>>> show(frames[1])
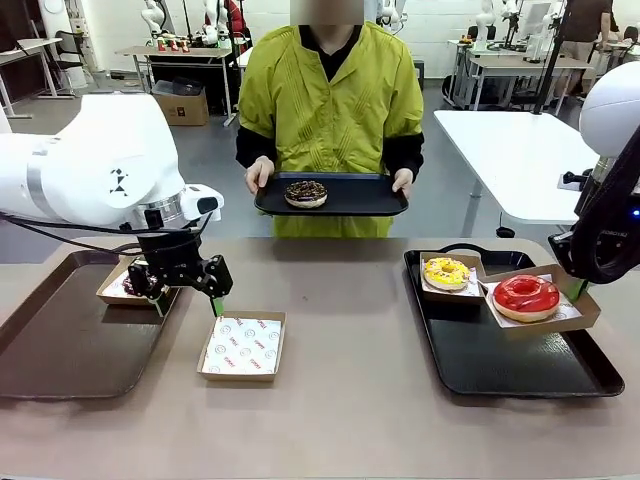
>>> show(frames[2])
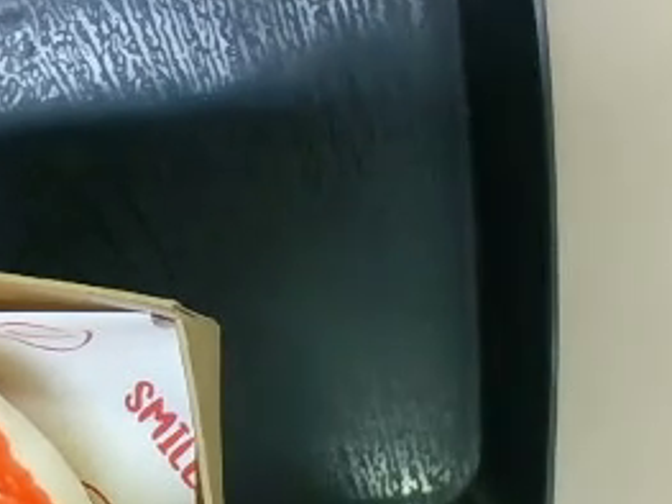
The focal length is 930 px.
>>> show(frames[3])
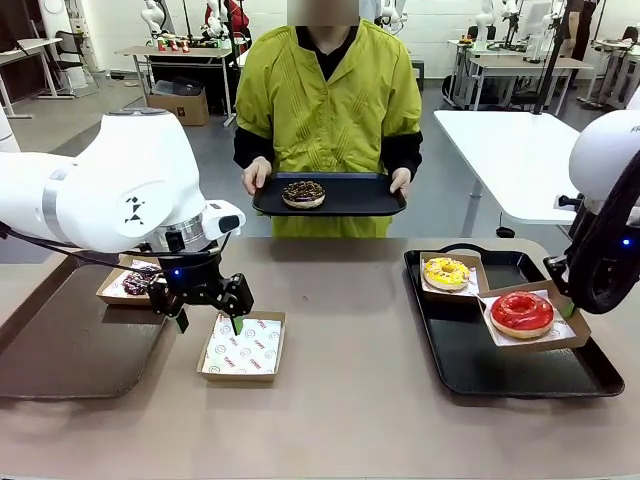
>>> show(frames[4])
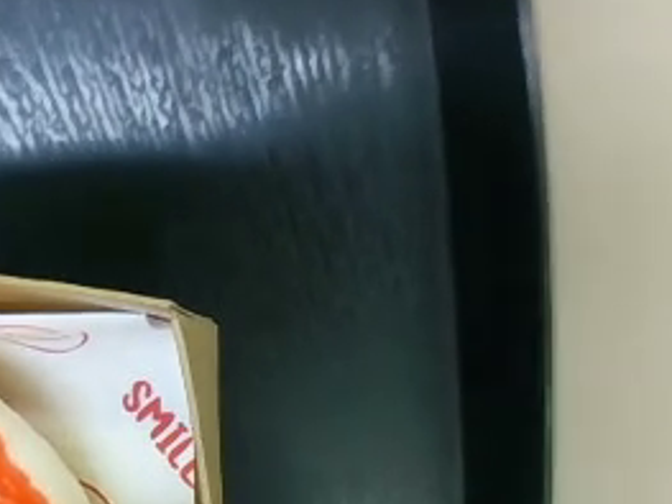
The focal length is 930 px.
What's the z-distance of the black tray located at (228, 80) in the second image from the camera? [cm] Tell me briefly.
26.6 centimetres.

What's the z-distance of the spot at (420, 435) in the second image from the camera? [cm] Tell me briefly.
It's about 30.3 centimetres away.

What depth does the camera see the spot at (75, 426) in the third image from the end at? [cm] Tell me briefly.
Its depth is about 14.5 centimetres.

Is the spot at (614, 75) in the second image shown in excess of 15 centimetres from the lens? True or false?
true

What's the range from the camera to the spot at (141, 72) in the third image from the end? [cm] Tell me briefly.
I'd say 26.4 centimetres.

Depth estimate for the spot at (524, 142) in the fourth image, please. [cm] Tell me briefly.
Approximately 20.8 centimetres.

